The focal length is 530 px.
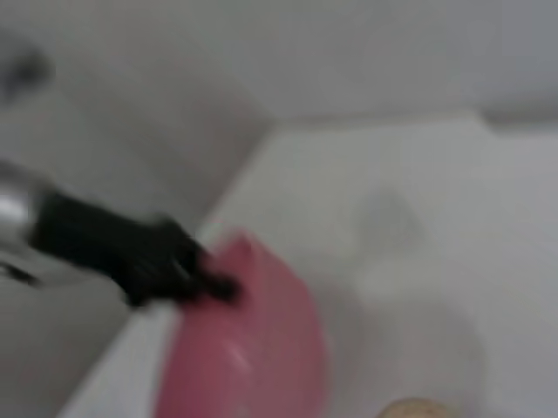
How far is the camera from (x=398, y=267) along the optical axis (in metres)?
0.444

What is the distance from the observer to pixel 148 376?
0.611m

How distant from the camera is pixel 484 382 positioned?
1.077ft

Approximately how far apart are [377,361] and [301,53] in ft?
1.120

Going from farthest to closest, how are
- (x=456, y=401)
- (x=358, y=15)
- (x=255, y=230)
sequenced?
(x=255, y=230)
(x=358, y=15)
(x=456, y=401)

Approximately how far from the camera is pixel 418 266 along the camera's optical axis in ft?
1.415

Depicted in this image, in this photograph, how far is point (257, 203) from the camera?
2.336 ft

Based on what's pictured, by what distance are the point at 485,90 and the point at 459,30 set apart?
0.225ft

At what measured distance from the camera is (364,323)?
430 mm

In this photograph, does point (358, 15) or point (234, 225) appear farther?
point (234, 225)

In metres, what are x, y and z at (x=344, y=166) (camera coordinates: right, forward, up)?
(0.070, 0.616, 0.051)

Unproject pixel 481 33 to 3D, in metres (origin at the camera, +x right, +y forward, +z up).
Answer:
(0.158, 0.428, 0.142)

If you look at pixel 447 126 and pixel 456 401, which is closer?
pixel 456 401

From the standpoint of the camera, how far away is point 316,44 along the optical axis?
550mm

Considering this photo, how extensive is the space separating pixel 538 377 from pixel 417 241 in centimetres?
16.1

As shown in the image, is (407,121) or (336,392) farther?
(407,121)

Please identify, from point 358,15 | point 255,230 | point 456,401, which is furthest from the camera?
point 255,230

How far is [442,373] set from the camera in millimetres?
352

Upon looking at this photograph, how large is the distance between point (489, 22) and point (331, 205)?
244 mm

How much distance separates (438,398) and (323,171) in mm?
350

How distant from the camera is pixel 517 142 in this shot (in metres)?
0.454

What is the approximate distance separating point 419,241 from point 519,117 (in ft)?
0.500

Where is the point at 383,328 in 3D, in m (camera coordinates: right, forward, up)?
(0.076, 0.412, -0.092)
